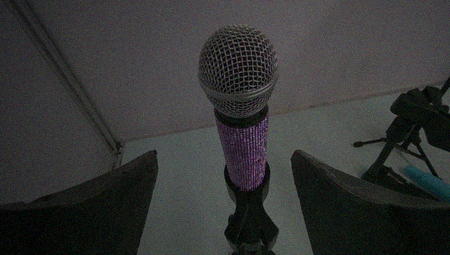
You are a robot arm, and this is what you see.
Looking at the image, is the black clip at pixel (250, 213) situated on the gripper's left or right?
right
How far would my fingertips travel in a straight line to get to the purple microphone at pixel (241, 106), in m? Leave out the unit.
0.035
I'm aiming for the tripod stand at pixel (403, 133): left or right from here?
right
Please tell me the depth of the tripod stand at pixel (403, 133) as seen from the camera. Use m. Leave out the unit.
0.300
